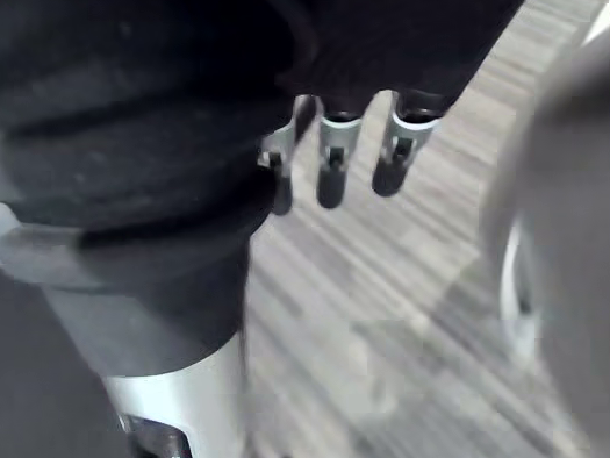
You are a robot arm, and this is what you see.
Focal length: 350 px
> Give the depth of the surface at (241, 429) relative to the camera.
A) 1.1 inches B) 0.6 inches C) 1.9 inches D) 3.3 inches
D
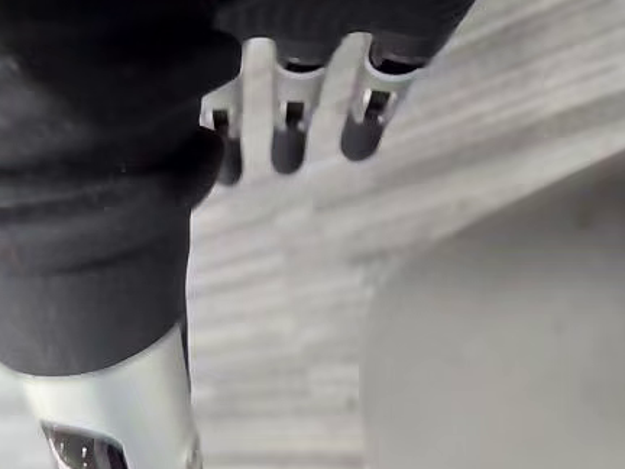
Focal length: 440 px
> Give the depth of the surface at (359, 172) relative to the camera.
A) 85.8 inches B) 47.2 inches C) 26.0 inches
C
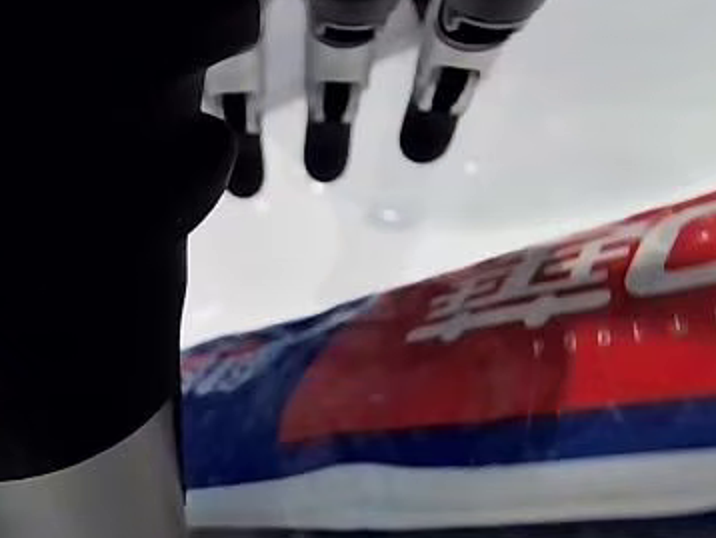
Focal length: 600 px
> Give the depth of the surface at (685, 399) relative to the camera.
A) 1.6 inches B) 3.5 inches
B
